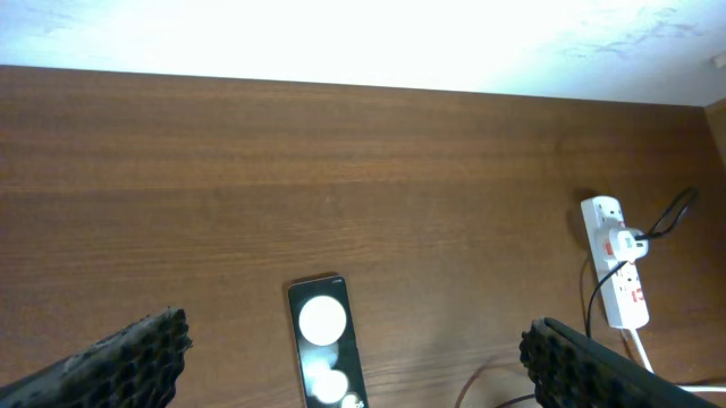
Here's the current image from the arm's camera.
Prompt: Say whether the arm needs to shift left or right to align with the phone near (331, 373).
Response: Left.

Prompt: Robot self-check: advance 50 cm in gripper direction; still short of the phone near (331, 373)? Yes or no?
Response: No.

